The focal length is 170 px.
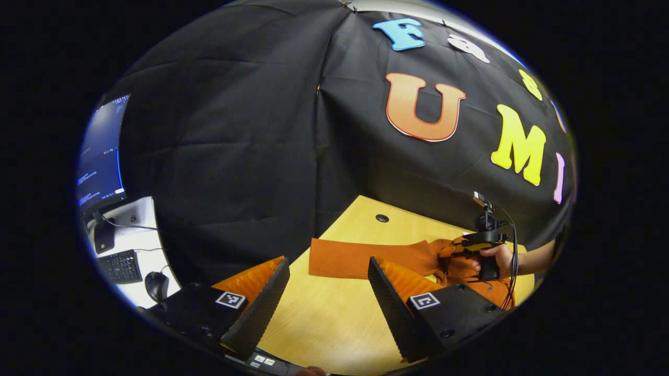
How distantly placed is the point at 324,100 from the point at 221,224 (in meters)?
0.730

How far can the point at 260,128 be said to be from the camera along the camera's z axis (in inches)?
20.89

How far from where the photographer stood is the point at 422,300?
61 millimetres

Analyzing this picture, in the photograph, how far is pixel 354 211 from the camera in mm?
646

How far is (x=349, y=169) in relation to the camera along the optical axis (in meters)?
0.736

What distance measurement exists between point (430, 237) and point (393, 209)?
23.1 cm

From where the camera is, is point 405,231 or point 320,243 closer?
point 320,243

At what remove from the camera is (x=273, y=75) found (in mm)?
452

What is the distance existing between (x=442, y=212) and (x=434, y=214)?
4.0 centimetres

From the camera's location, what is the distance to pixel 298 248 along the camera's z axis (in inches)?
32.30

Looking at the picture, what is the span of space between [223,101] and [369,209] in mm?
740

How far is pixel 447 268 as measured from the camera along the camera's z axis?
35.0 cm

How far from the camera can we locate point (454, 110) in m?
0.425

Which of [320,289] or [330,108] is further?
[330,108]

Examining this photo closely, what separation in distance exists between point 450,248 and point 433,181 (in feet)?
1.011

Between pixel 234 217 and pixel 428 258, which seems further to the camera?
pixel 234 217

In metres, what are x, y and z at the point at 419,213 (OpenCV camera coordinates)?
(0.393, 0.110, 0.673)

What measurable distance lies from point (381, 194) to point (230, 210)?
2.143 feet

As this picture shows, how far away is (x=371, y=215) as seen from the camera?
635 millimetres

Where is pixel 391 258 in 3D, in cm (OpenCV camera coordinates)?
(16.3, 21.1, 41.0)

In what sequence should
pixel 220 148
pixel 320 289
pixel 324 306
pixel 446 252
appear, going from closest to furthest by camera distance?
pixel 324 306 → pixel 320 289 → pixel 446 252 → pixel 220 148

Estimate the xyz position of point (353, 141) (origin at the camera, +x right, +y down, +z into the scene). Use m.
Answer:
(0.087, -0.232, 0.652)

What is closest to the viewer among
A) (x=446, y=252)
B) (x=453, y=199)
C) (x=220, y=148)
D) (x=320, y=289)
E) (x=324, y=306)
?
(x=324, y=306)
